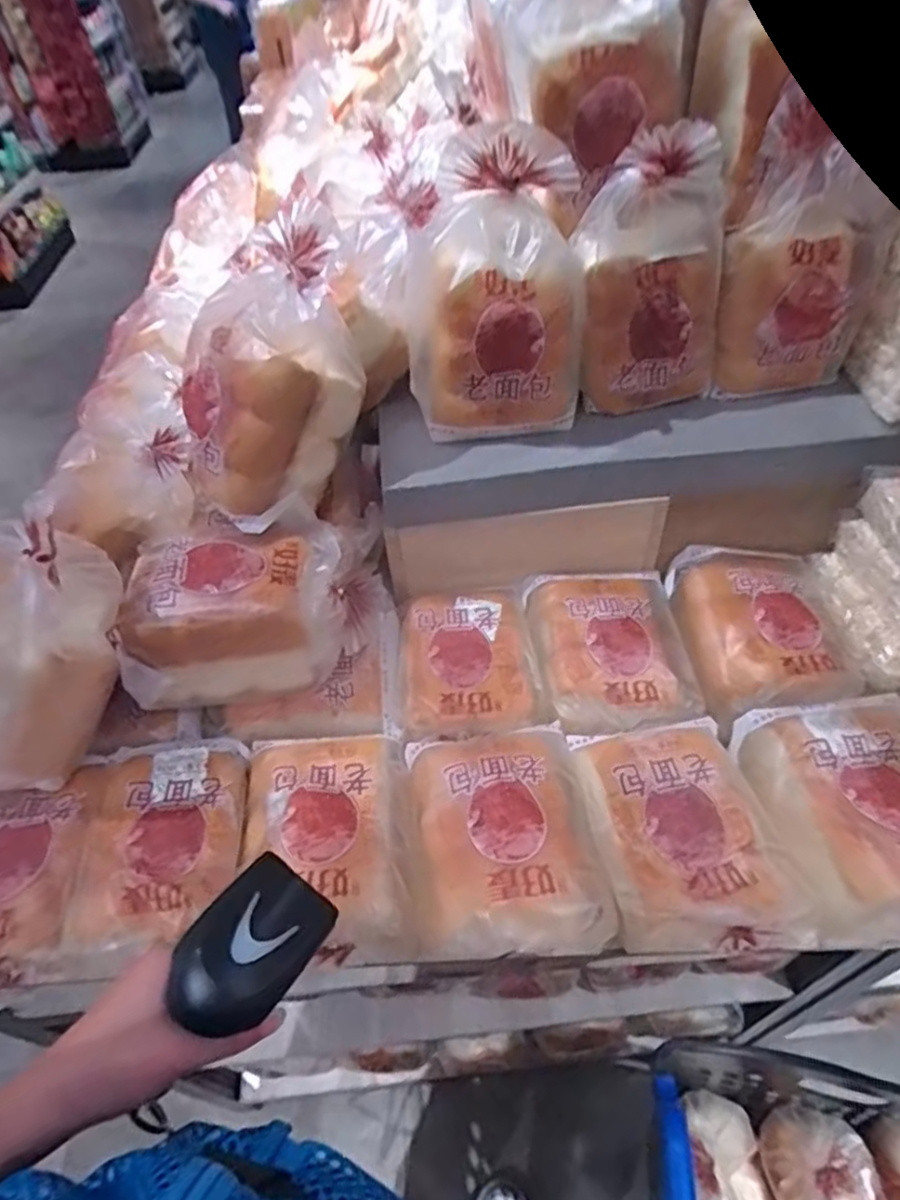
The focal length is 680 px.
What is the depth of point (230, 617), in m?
0.587
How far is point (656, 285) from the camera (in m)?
0.610
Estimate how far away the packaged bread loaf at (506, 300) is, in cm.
63.3
